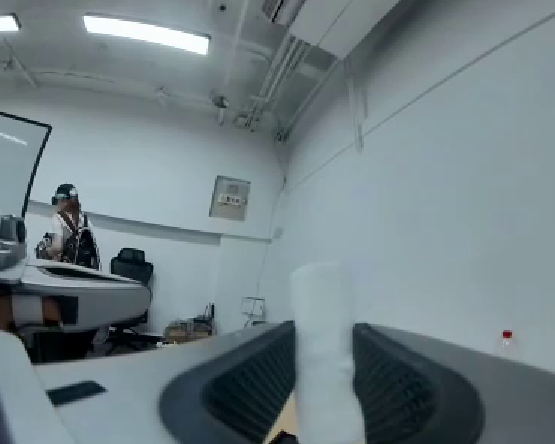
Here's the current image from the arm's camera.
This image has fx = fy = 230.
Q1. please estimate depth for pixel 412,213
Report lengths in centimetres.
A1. That's 101.4 cm.

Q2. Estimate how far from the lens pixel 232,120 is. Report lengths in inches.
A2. 125.8 in, roughly.

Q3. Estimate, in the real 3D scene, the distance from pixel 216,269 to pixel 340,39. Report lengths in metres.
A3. Somewhere around 2.928 m.

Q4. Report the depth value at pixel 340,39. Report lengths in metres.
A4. 1.451 m, roughly.

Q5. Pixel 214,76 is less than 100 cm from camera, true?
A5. No.

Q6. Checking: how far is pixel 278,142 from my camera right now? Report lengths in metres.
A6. Its depth is about 3.420 m.

